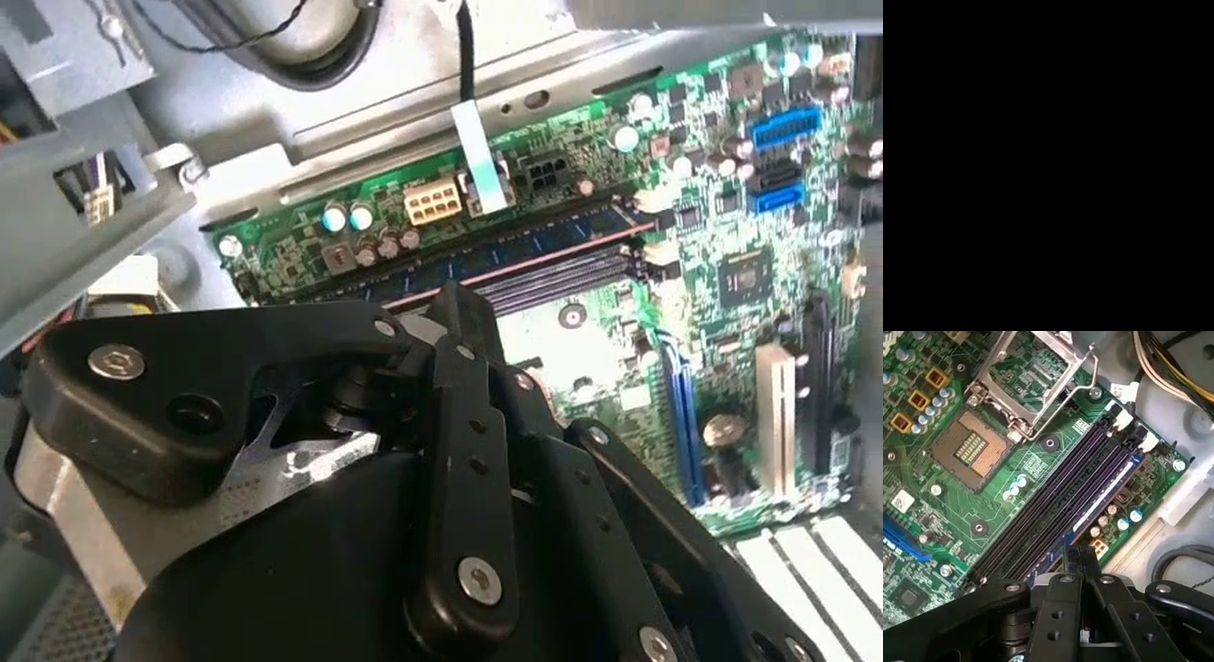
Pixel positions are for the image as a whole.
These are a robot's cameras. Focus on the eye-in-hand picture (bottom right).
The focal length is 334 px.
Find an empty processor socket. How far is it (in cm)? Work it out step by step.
Pixel: (975, 443)
Edge pixels: (947, 430), (994, 469)
Span in the image = √((994 − 947)² + (469 − 430)²) = 61 px
True span ≈ 4.0 cm
Depth = focal length × true span ÷ span in the image = 334 × 4.0 ÷ 61 = 21.9 cm
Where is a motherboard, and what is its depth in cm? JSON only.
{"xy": [953, 390], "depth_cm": 21.4}
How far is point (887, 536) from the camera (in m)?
0.216
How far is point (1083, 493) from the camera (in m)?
0.215
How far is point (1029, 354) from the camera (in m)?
0.210
